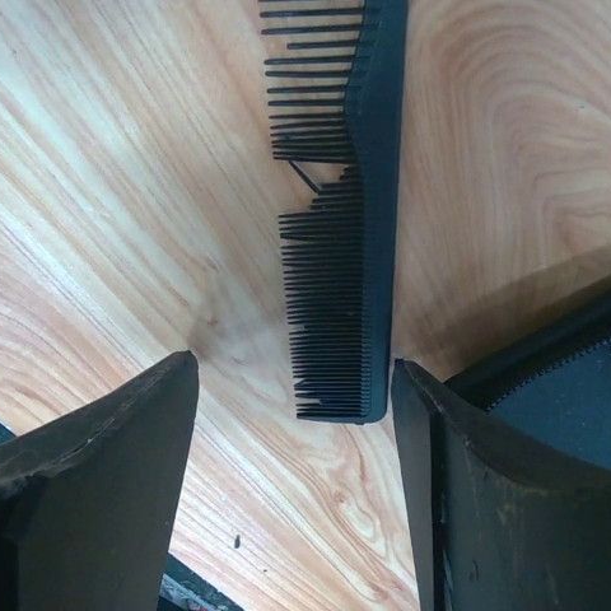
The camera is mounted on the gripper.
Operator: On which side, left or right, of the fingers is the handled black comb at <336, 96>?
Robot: Right.
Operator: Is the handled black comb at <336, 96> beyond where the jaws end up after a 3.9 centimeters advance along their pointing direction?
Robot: No.
